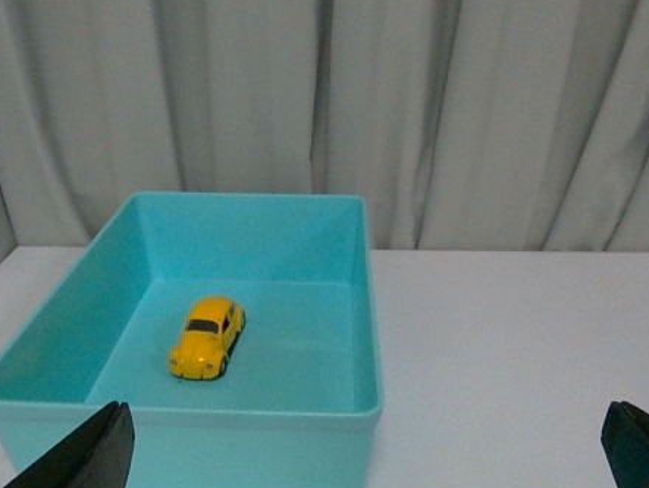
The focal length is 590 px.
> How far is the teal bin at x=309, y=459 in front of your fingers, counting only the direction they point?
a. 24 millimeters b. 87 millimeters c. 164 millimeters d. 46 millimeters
c.
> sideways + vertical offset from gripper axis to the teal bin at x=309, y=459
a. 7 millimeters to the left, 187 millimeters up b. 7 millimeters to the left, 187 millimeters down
b.
